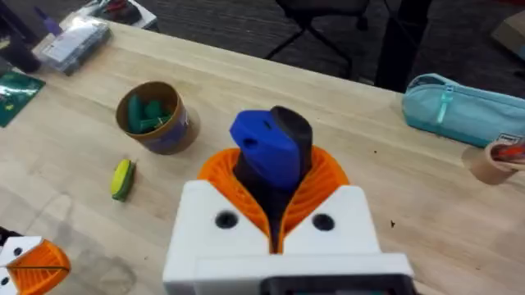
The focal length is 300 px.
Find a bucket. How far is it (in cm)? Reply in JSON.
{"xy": [154, 116], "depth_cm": 67.8}
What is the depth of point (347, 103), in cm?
70.0
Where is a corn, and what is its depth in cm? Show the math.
Location: (123, 178)
Edges: (118, 200), (127, 159)
Apparent span = √((127 − 118)² + (200 − 159)²) = 42 px
True span ≈ 9.1 cm
Distance = focal length × true span / apparent span = 300 × 9.1 / 42 = 65.0 cm
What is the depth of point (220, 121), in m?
0.721
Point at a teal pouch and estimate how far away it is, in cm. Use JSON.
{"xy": [459, 106], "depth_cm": 54.4}
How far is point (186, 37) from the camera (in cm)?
224.2
